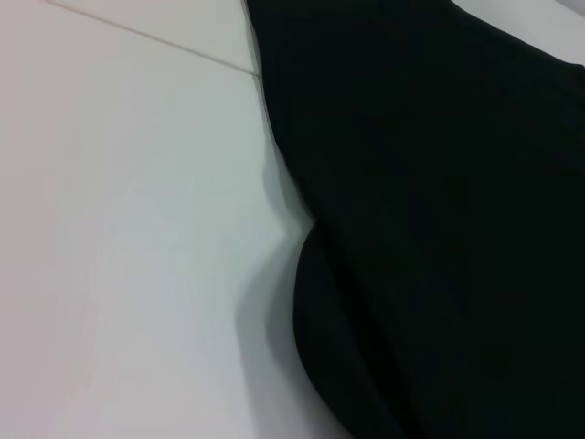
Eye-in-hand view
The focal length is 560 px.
point (144,77) depth estimate (meters):
0.320
the table located at (129,230) camera depth (meters):
0.248
dist the table located at (129,230) to point (144,77) (meters):
0.113
distance between point (577,389) and point (307,57) (meters):
0.276
farther from camera (point (307,57) vs point (86,238)):
point (307,57)
